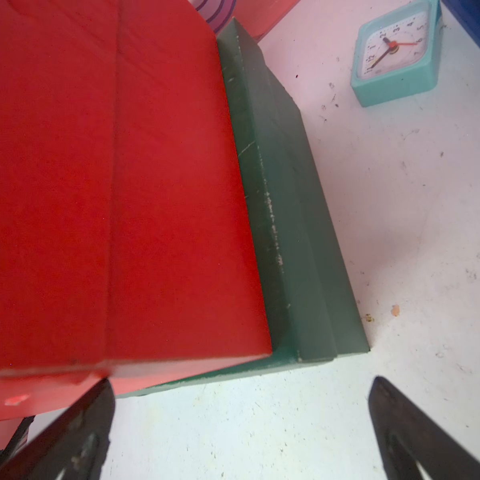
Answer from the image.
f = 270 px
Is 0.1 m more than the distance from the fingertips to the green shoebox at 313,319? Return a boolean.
true
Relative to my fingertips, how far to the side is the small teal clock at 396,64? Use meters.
0.123 m right
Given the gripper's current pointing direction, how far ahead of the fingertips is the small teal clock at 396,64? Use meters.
0.196 m
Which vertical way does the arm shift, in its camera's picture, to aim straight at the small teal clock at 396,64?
up
